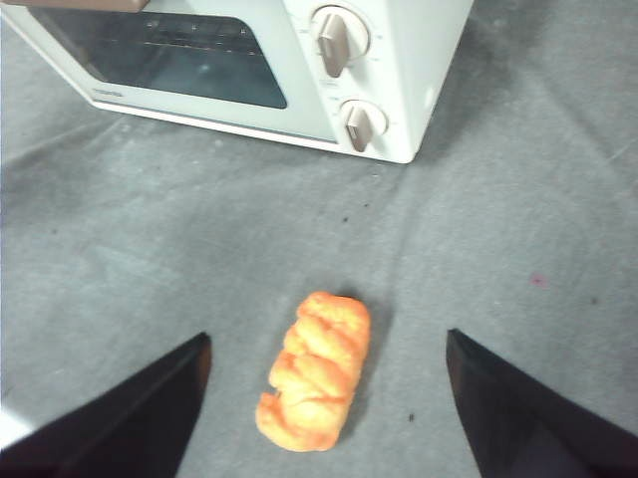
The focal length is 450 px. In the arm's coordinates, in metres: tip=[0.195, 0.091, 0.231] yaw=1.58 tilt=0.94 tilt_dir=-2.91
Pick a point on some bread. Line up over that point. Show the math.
Bread: at (314, 371)
Where the gripper would land: (419, 441)
Offset right in the image ≈ -0.059 m
Offset up in the image ≈ 0.037 m
Image right, in the arm's axes = (cos(yaw), sin(yaw)) = (cos(1.58), sin(1.58)) = (-0.009, 1.000)
Image up, in the arm's axes = (-sin(yaw), cos(yaw)) = (-1.000, -0.009)
Move = offset right * image right + offset up * image up = -0.059 * (-0.009, 1.000) + 0.037 * (-1.000, -0.009) = (-0.036, -0.059) m
Target = tip + move = (0.195, 0.091) + (-0.036, -0.059) = (0.159, 0.032) m
Length of the move = sqrt((-0.036)^2 + (-0.059)^2) = 0.069 m
Already lined up (within 0.02 m)? 0.069 >= 0.02, so no
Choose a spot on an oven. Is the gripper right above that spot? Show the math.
Oven: at (300, 70)
Where the gripper would land: (419, 441)
Offset right in the image ≈ -0.044 m
Offset up in the image ≈ 0.221 m
Image right, in the arm's axes = (cos(yaw), sin(yaw)) = (cos(1.58), sin(1.58)) = (-0.009, 1.000)
Image up, in the arm's axes = (-sin(yaw), cos(yaw)) = (-1.000, -0.009)
Move = offset right * image right + offset up * image up = -0.044 * (-0.009, 1.000) + 0.221 * (-1.000, -0.009) = (-0.221, -0.046) m
Target = tip + move = (0.195, 0.091) + (-0.221, -0.046) = (-0.026, 0.045) m
Length of the move = sqrt((-0.221)^2 + (-0.046)^2) = 0.226 m
Lined up (within 0.02 m)? 0.226 >= 0.02, so no
